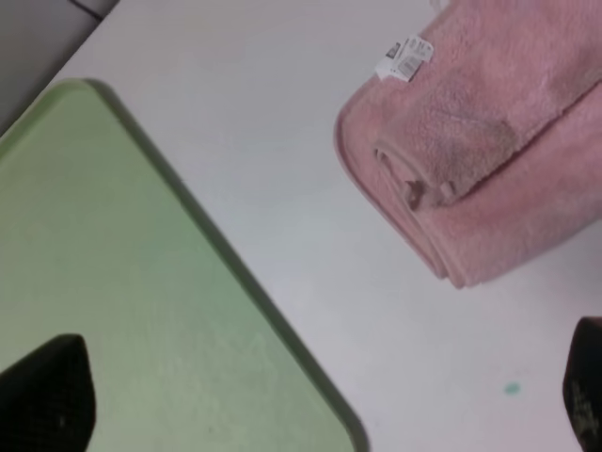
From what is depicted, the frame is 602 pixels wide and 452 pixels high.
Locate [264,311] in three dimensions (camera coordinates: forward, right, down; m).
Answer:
(0.407, -0.025, 0.064)

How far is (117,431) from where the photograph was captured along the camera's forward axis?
434 mm

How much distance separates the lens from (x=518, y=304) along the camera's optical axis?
0.343 meters

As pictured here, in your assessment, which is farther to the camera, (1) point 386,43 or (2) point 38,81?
(2) point 38,81

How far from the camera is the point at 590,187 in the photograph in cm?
30.1

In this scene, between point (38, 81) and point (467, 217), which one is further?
point (38, 81)

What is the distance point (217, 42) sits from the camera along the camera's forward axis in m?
0.458

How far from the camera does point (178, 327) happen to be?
0.431 meters

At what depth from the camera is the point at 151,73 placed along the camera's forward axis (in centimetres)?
48.1

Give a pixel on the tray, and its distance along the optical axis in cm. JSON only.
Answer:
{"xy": [123, 283], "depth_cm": 45.7}

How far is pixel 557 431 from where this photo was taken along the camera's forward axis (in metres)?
0.326

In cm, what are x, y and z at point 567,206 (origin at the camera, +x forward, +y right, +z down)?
(30.6, 14.2, -0.8)

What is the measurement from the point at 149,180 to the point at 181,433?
19.6 cm

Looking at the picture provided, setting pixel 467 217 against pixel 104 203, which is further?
pixel 104 203

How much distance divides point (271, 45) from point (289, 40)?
1.5 cm

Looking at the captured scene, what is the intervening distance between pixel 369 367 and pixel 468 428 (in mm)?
69

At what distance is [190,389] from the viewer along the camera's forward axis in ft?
1.370

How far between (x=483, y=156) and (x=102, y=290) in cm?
31.3
